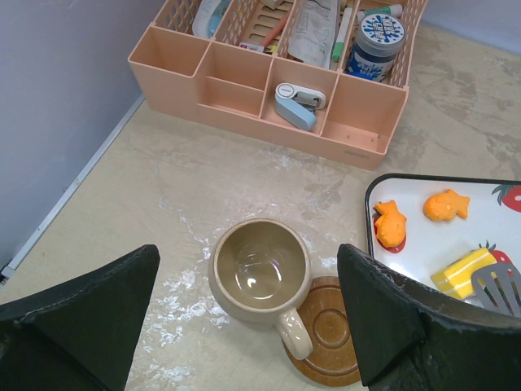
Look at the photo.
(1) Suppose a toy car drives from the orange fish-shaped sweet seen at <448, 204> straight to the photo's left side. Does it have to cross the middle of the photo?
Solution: yes
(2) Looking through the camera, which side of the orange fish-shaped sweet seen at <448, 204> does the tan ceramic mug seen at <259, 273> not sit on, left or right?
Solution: right
